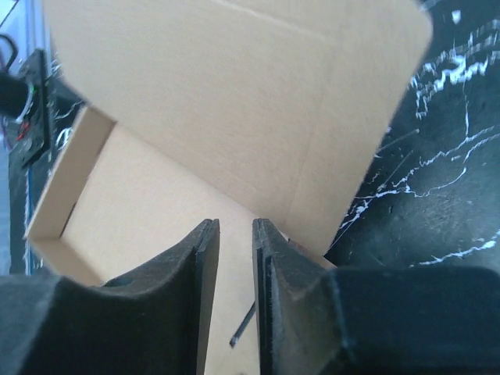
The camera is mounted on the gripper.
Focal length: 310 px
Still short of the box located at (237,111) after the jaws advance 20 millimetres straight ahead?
Yes.

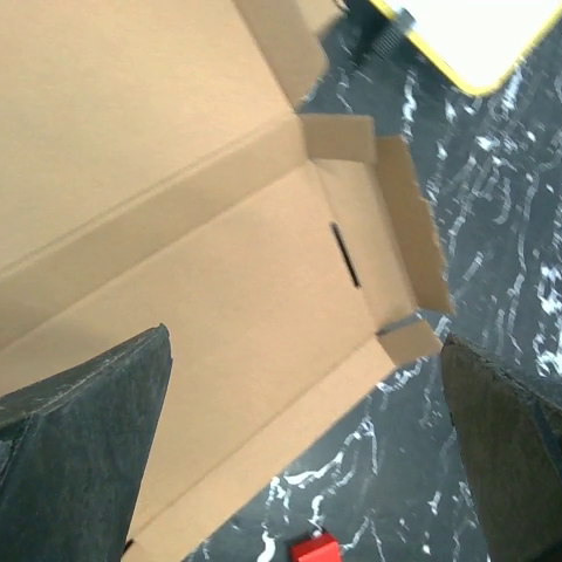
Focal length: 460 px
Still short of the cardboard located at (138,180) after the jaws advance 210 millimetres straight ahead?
No.

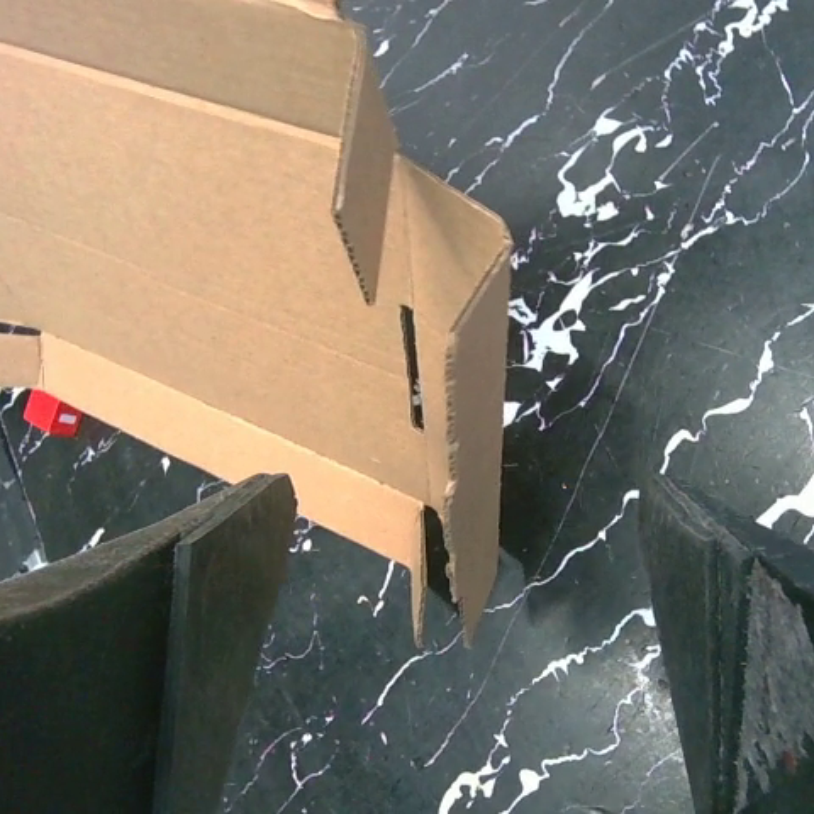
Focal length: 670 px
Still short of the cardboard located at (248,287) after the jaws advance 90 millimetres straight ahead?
No.

